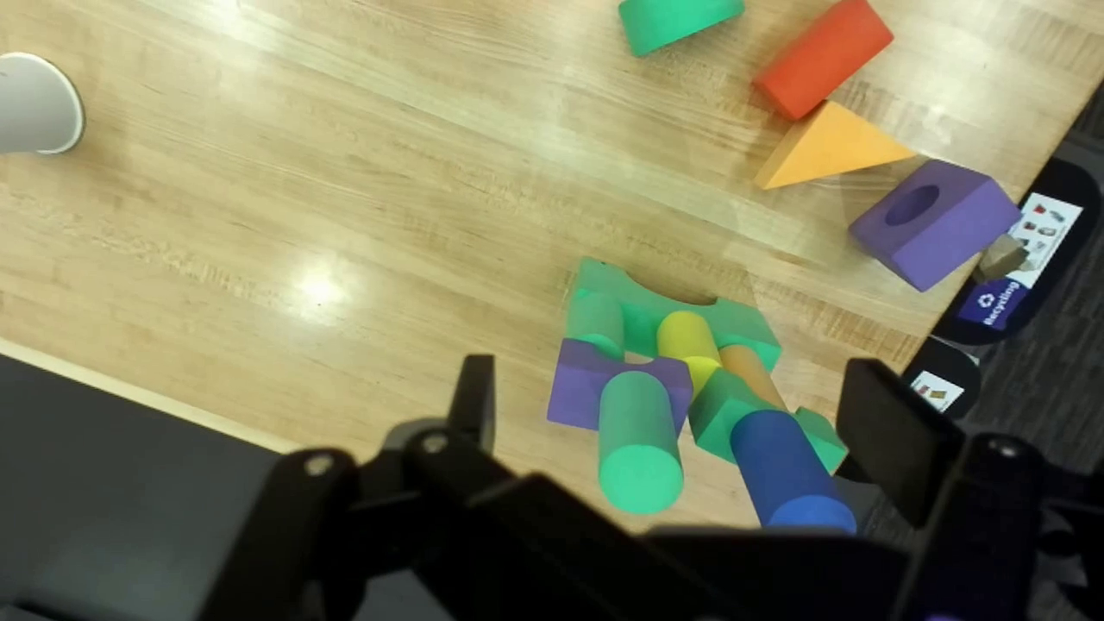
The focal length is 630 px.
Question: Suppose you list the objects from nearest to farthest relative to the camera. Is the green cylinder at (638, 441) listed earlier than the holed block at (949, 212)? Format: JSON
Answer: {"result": "yes"}

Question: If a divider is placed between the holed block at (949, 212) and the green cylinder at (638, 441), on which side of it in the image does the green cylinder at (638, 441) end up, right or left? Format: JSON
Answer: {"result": "left"}

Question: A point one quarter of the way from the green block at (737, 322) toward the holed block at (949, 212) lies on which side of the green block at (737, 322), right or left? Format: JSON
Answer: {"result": "right"}

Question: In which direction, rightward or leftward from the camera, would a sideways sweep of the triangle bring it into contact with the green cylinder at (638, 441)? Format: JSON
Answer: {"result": "leftward"}

